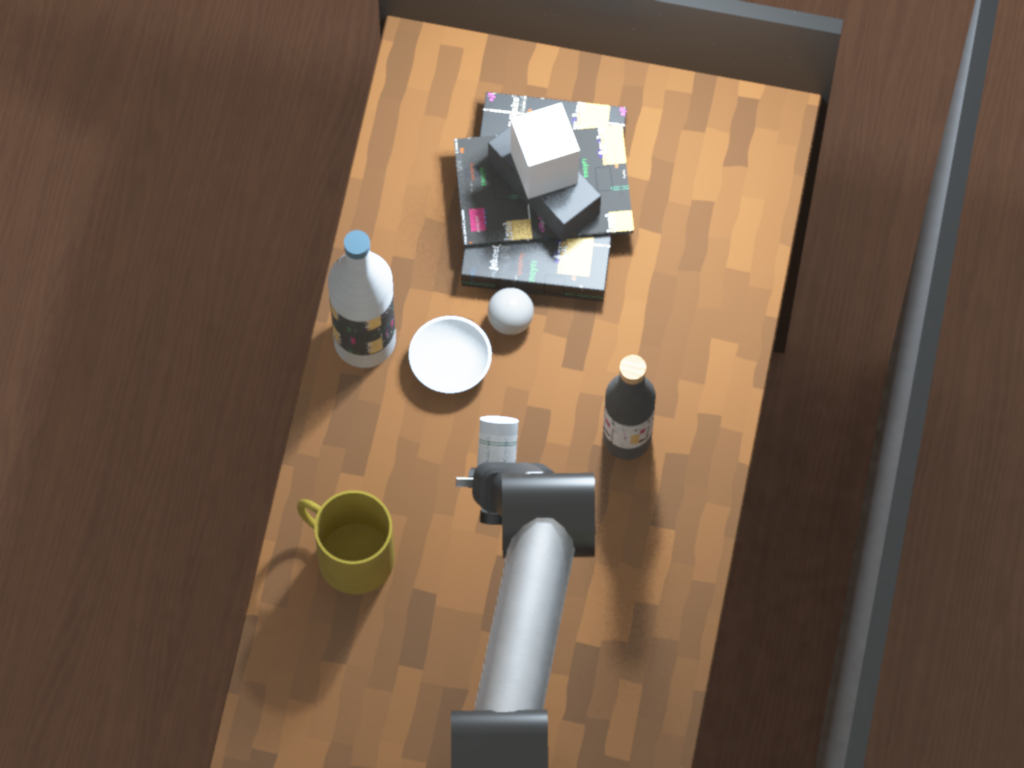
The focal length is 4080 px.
Report the depth value at the ball near [510, 311]. [feet] Format: JSON
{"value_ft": 16.3}

Report the depth value at the bottle near [629, 411]. [feet] Format: JSON
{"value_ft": 15.8}

Report the depth value at the bowl near [450, 354]. [feet] Format: JSON
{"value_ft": 16.4}

Report the depth value at the mug near [352, 540]. [feet] Format: JSON
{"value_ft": 16.1}

Report the depth value at the spot at pixel [581, 214]. [feet] Format: JSON
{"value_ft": 16.3}

